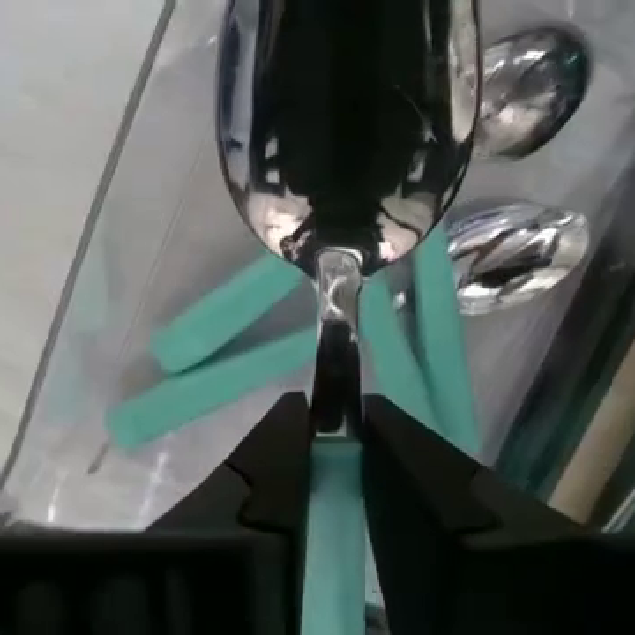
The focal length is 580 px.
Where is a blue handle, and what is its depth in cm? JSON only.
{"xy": [216, 318], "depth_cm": 21.8}
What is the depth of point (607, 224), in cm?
22.5
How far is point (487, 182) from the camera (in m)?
0.219
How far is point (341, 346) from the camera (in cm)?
10.1
